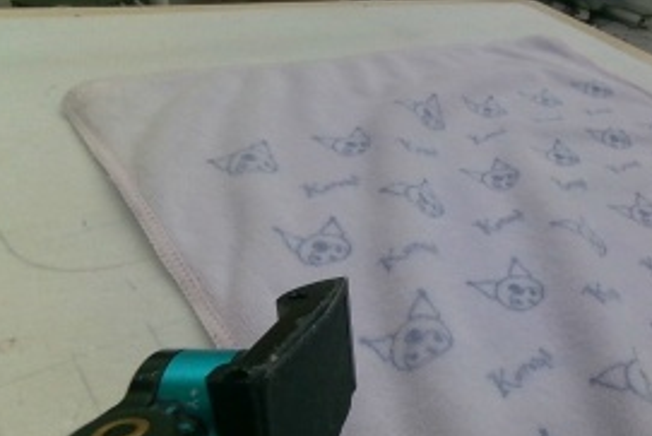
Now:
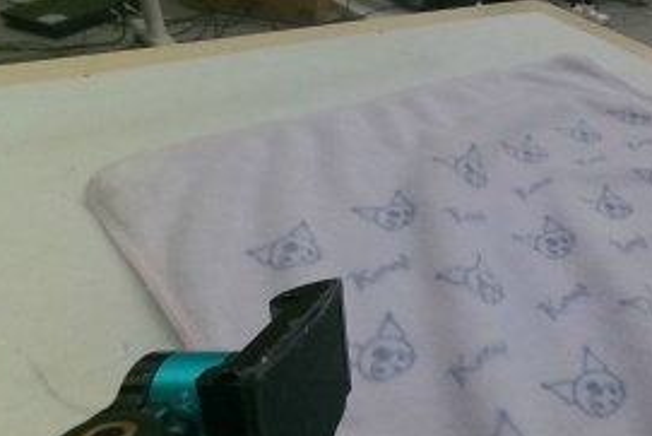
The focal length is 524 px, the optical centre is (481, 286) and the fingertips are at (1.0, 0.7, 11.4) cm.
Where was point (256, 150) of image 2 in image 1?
[229, 84]
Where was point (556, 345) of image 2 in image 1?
[486, 254]
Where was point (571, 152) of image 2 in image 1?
[530, 112]
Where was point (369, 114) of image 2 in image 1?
[341, 66]
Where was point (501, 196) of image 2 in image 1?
[456, 139]
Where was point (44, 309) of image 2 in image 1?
[12, 188]
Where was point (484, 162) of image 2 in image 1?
[443, 111]
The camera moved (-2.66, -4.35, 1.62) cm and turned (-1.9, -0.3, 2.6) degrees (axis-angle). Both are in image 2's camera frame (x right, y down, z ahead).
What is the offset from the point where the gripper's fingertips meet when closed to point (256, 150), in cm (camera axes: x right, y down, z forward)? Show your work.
In image 1: (229, 84)
Lens distortion: small
With the camera's turn undone = (229, 84) rotated by (1.9, 0.3, -2.6) degrees = (220, 76)
Shift in y = 76 - 150 = -74 px
Pixels from centre = 76 - 286 = -210 px
Depth = (focal length * move down - pixels from centre * move ahead) / shift = (524 * (-4.35) - (-210) * 1.62) / (-74) = (-2279.4 - (-340.2)) / (-74) = -1939.2 / (-74) = 26.2 cm
Right of the camera ≈ -11.4 cm
Down from the camera ≈ -6.8 cm
From the fingertips = (right, down, depth) - fingertips = (-11.4, -6.8, 26.2) - (1.0, 0.7, 11.4) = (-12.4, -7.5, 14.8) cm
If I closed now, would that point be between the fingertips? no
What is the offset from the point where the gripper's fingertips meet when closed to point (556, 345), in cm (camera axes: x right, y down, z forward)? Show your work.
In image 1: (486, 254)
Lens distortion: small
With the camera's turn undone = (486, 254) rotated by (1.9, 0.3, -2.6) degrees = (487, 236)
Shift in y = 236 - 345 = -109 px
Pixels from centre = 236 - 286 = -50 px
Depth = (focal length * move down - pixels from centre * move ahead) / shift = (524 * (-4.35) - (-50) * 1.62) / (-109) = (-2279.4 - (-81)) / (-109) = -2198.4 / (-109) = 20.2 cm
Right of the camera = (x - centre x) * depth / focal length = (556 - 481) * 20.2 / 524 = 2.9 cm
Down from the camera = (y - centre y) * depth / focal length = (345 - 286) * 20.2 / 524 = 2.3 cm
From the fingertips = (right, down, depth) - fingertips = (2.9, 2.3, 20.2) - (1.0, 0.7, 11.4) = (1.9, 1.6, 8.8) cm
If I closed now, would that point be between the fingertips? no
